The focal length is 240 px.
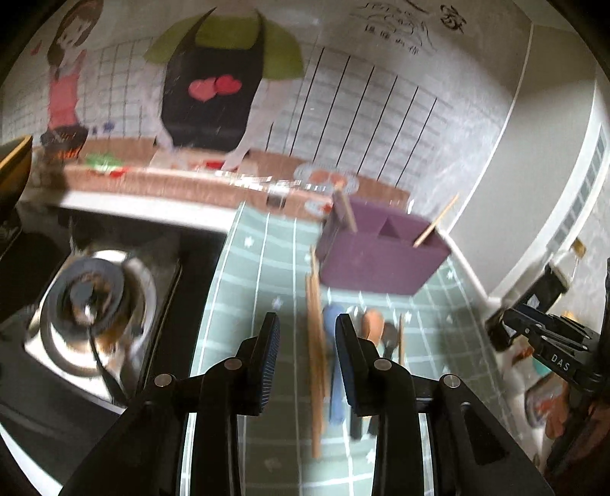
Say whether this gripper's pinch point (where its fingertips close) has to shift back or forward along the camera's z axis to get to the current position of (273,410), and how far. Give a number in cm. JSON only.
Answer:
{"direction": "forward", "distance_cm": 6.0}

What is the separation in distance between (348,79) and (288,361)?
15.47 inches

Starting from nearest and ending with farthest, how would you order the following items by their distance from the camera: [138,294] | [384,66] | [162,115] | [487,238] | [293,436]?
[293,436] → [138,294] → [384,66] → [162,115] → [487,238]

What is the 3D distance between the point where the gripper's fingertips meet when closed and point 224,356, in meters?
0.137

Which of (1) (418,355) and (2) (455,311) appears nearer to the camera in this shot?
(1) (418,355)

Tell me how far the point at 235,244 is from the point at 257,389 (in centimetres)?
28.1

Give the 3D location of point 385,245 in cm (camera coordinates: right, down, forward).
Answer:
(9.8, -1.5, 28.0)

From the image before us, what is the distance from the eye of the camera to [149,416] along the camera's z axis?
1.83 inches

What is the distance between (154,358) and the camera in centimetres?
18.5

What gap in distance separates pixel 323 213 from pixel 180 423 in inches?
15.85

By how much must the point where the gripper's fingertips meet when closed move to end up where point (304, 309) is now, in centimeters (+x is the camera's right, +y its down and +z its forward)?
(-0.2, 3.0, 16.3)

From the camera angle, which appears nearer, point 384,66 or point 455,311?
point 384,66

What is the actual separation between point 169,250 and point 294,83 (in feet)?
0.960

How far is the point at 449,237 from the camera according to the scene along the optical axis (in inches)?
18.57

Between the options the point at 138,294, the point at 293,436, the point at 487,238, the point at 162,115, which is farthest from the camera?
the point at 487,238

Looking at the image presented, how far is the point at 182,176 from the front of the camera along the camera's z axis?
0.360m

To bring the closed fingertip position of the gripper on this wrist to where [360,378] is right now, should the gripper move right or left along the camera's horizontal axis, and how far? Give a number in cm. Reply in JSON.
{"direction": "right", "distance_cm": 2.0}

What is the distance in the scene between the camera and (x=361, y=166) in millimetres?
380

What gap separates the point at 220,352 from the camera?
218 millimetres

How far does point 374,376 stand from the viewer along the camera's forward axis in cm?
7.4

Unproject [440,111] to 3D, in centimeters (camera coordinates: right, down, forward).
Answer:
(23.3, -25.5, 30.1)

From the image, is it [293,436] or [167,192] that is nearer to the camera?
[293,436]

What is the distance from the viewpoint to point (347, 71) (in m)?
0.267

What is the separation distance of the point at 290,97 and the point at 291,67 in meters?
0.050

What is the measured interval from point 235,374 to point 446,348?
1.153ft

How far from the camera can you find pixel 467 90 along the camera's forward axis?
262mm

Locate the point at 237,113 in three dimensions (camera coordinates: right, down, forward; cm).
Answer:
(-10.7, -22.6, 30.5)
